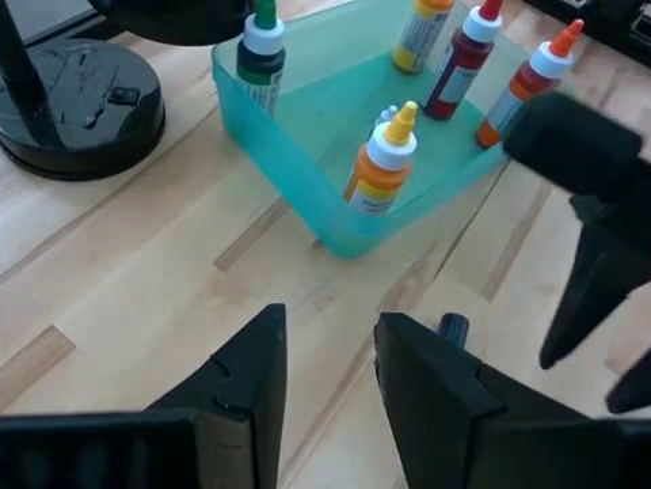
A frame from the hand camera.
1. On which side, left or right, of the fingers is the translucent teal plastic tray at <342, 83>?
Right.
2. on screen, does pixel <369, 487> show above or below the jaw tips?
Below.
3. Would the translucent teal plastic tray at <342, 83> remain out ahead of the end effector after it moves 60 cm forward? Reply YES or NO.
NO.
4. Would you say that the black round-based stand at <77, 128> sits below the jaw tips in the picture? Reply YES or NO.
NO.
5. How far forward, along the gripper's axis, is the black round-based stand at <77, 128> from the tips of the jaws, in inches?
Approximately 8.8 in.
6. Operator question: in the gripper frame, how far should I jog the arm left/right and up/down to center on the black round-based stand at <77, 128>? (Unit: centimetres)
16.7 cm left and 3.0 cm up.
